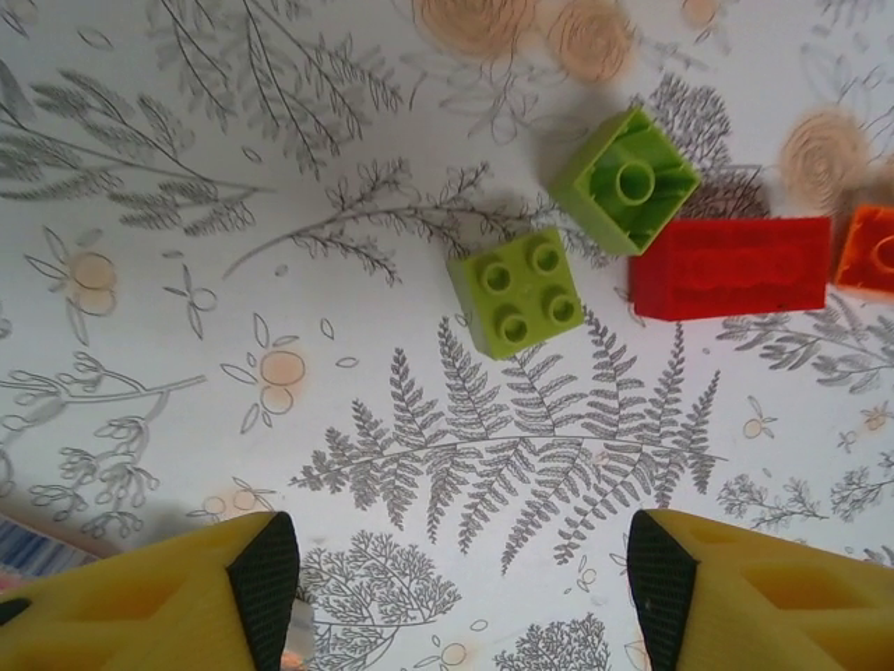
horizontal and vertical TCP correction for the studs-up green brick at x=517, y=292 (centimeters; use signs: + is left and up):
(-1.7, 1.3)
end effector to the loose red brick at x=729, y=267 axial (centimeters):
9.9
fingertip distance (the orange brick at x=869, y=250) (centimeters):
20.0
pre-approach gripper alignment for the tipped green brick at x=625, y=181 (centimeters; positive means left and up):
(-5.2, 4.1)
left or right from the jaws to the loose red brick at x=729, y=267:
right
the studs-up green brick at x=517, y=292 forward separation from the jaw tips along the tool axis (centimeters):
8.2
